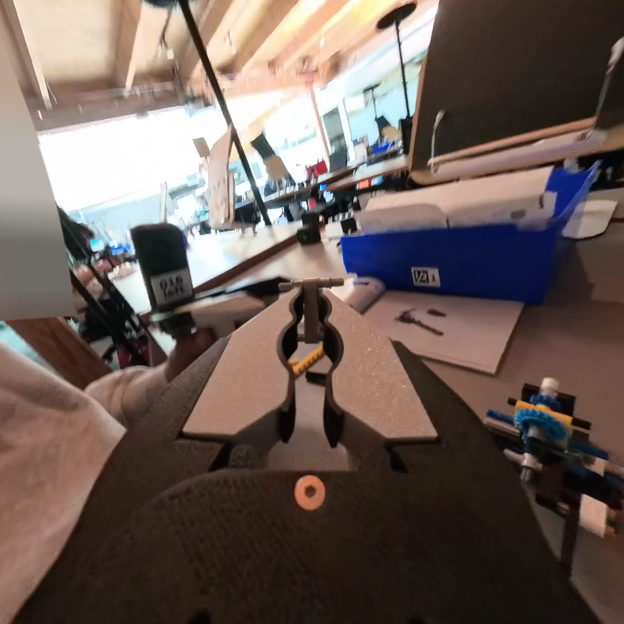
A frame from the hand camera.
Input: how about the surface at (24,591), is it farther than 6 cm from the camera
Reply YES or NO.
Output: YES
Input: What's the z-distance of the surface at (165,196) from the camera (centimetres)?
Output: 224.5 cm
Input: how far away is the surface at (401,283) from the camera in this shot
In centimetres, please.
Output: 42.2 cm
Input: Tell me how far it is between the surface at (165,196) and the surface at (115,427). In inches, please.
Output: 100.2 in
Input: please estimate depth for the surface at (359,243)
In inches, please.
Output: 16.7 in
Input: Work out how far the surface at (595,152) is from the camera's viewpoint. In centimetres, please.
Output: 32.0 cm
